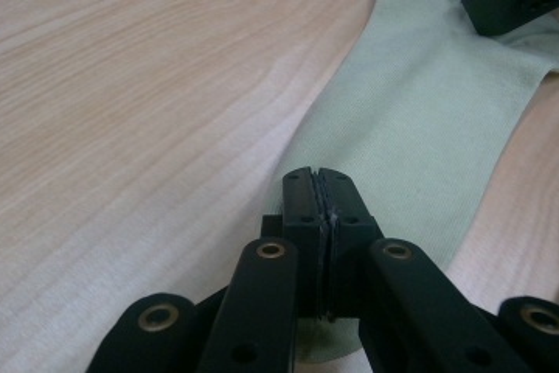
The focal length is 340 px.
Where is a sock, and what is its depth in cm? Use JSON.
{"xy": [420, 117], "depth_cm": 12.1}
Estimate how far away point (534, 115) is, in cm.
14.0
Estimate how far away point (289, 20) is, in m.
0.153
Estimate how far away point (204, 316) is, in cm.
6.4
